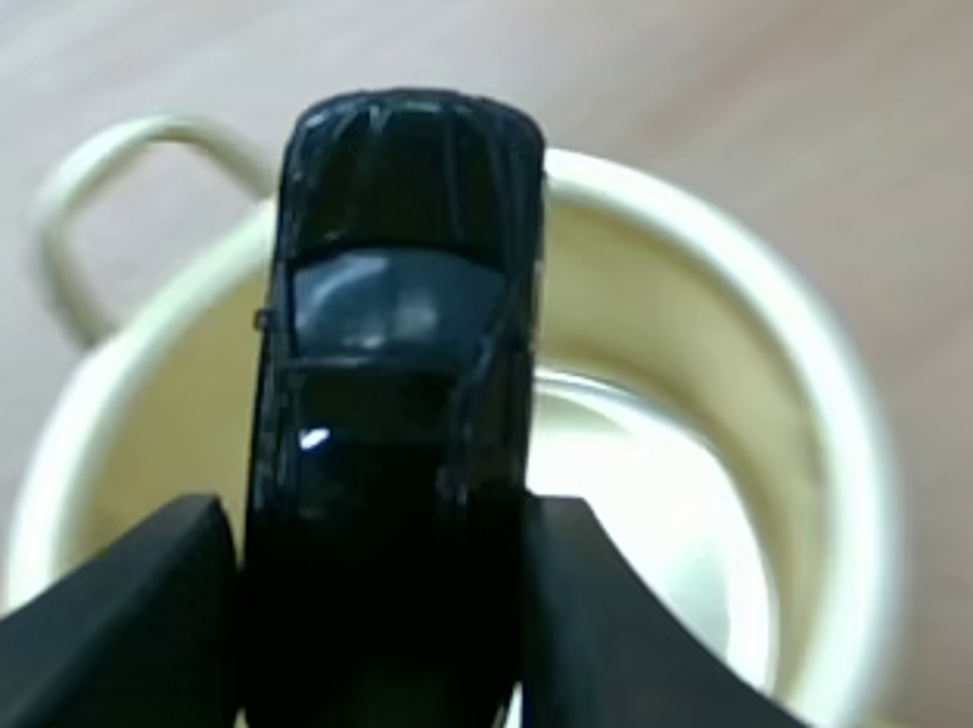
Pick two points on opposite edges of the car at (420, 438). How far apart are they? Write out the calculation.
Physical size ≈ 2.6 cm
Edge pixels: (252, 429), (525, 444)
Apparent size = √((525 − 252)² + (444 − 429)²) = 273 px
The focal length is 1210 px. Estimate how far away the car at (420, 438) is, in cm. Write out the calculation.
Depth = focal length × physical size / apparent size = 1210 × 2.6 / 273 = 11.5 cm
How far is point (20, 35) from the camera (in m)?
0.42
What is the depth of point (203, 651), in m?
0.10
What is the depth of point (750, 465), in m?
0.27
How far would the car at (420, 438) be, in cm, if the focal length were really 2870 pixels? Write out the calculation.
Depth = focal length × physical size / apparent size = 2870 × 2.6 / 273 = 27.3 cm
